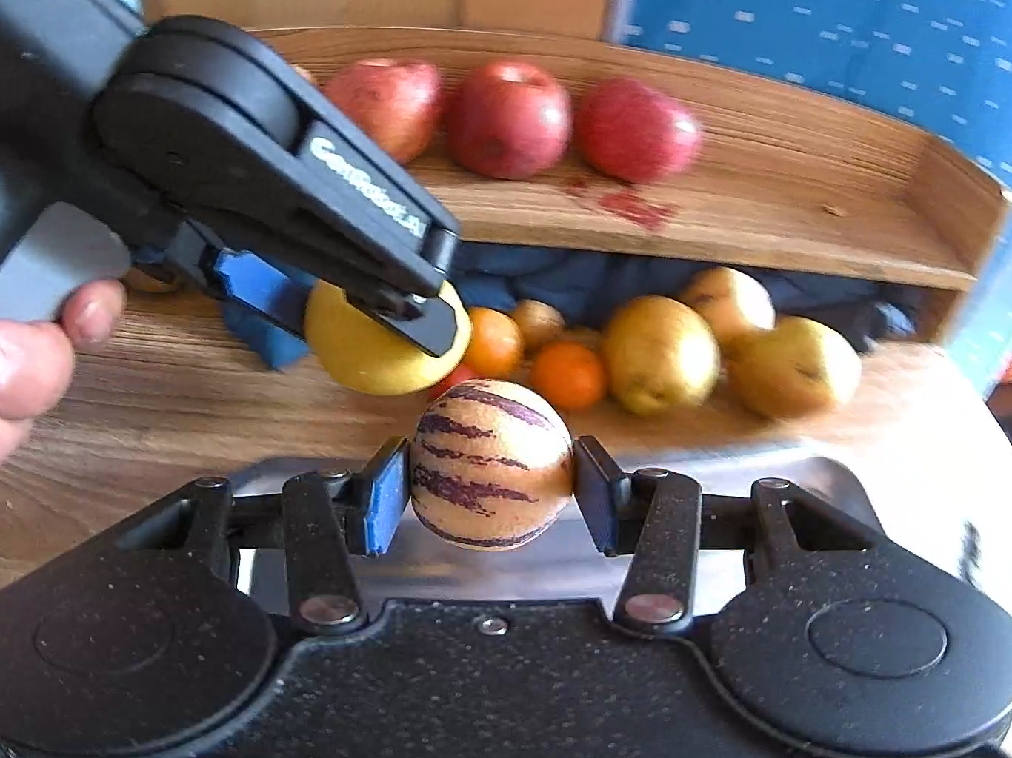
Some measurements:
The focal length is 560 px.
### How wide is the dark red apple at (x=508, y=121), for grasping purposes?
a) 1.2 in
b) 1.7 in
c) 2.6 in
c

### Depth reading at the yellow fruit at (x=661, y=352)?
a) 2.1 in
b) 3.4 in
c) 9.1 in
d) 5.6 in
c

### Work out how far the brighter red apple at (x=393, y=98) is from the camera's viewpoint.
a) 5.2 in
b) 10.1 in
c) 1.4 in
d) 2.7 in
b

